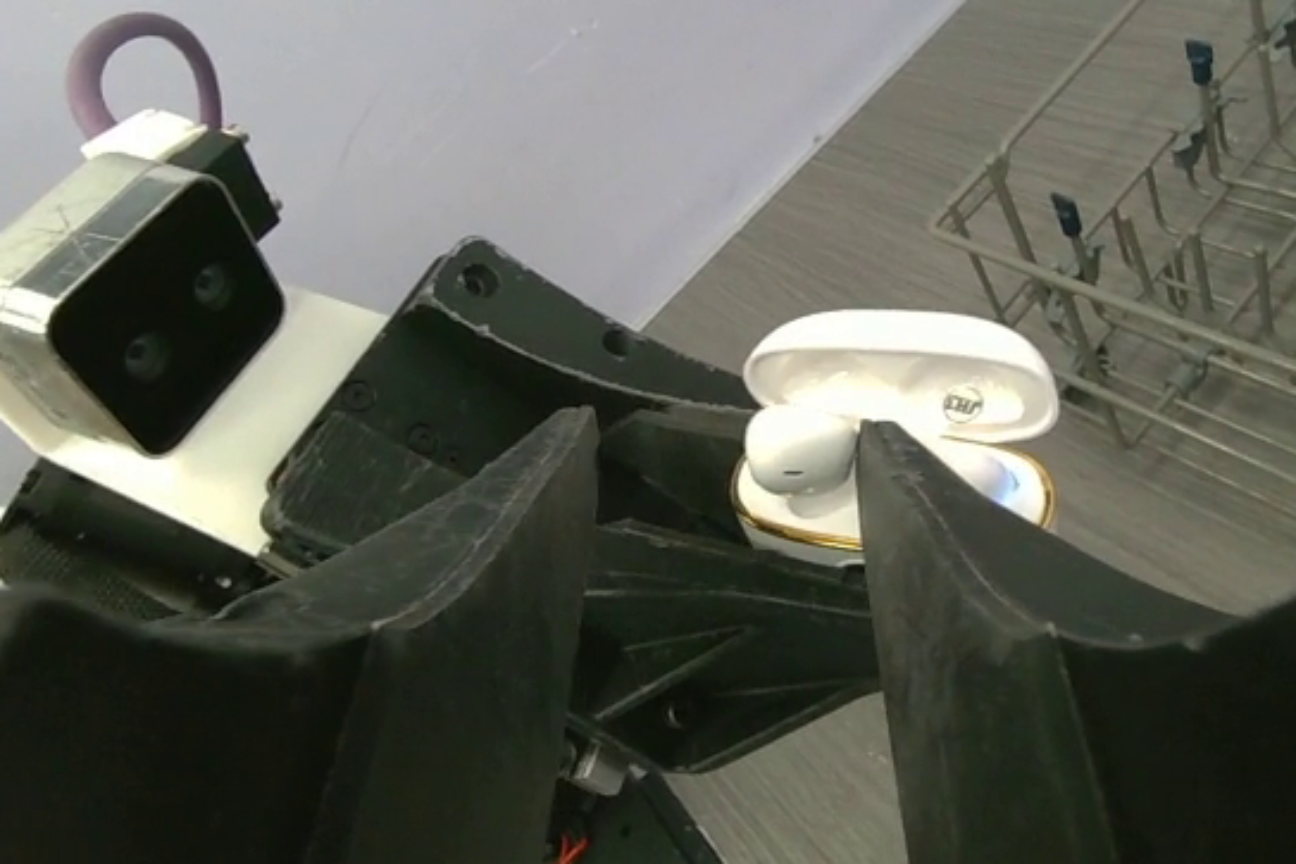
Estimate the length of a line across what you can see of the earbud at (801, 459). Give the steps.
Physical size ≈ 1.4 cm
Edges: (801, 408), (801, 493)
Apparent size = 493 - 408 = 85 px
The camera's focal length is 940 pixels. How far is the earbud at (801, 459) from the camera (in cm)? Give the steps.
Distance = focal length * physical size / apparent size = 940 * 1.4 / 85 = 15.5 cm
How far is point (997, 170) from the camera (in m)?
0.369
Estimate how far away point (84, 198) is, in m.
0.161
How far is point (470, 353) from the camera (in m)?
0.192
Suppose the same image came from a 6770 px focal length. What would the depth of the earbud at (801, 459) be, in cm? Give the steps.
Distance = focal length * physical size / apparent size = 6770 * 1.4 / 85 = 111.5 cm
